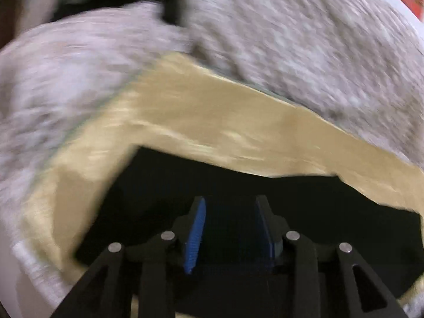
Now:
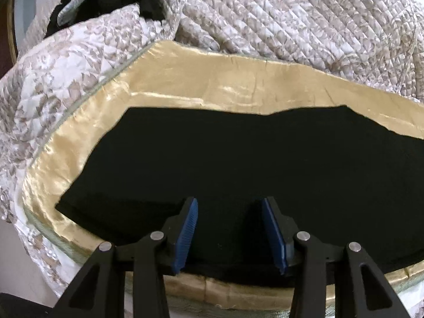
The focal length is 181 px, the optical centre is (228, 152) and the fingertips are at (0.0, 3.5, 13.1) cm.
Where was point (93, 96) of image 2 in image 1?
[95, 118]
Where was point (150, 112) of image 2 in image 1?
[155, 155]
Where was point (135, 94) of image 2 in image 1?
[140, 125]
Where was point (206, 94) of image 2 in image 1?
[213, 140]
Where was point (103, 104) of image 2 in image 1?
[105, 134]
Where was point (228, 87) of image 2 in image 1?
[235, 132]
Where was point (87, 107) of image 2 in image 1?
[88, 134]
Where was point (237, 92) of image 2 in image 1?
[243, 141]
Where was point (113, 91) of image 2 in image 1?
[117, 116]
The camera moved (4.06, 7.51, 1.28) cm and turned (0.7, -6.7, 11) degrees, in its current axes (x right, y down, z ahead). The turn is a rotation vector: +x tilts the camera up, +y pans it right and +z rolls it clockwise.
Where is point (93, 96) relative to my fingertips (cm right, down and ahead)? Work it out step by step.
In image 1: (95, 118)
Lens distortion: too large to triangulate
Depth by eye ≈ 21.2 cm
Right of the camera ≈ -21.0 cm
Down from the camera ≈ -8.8 cm
From the fingertips = (right, down, depth) - fingertips = (-21.0, -8.8, 21.2) - (0.0, 3.5, 13.1) = (-21.0, -12.3, 8.1) cm
Would closing now pinch that exact spot? no
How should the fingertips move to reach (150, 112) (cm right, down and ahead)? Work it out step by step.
In image 1: (155, 155)
Lens distortion: too large to triangulate
Depth by eye ≈ 21.5 cm
Right of the camera ≈ -10.2 cm
Down from the camera ≈ -5.3 cm
From the fingertips = (right, down, depth) - fingertips = (-10.2, -5.3, 21.5) - (0.0, 3.5, 13.1) = (-10.2, -8.8, 8.4) cm
Would closing now pinch that exact spot? no
